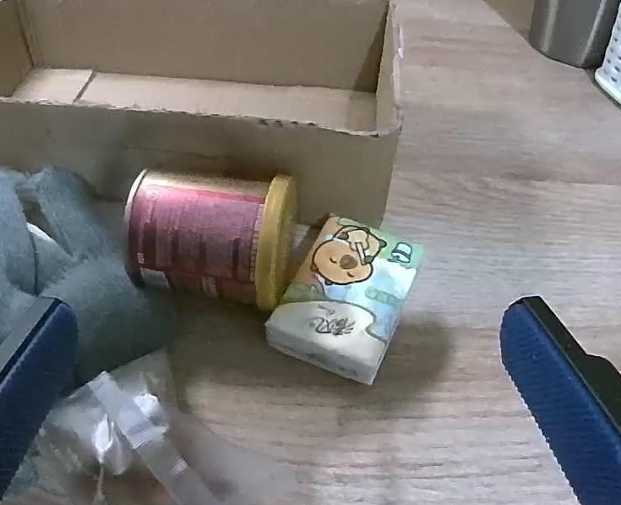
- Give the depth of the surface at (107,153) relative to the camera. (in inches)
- Approximately 8.9 in
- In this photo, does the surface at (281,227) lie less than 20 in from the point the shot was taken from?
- Yes
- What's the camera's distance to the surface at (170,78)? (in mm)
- Approximately 323 mm
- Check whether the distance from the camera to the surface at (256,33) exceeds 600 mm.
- No
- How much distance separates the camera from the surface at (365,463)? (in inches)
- Approximately 7.6 in
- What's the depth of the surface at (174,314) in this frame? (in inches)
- Approximately 8.4 in
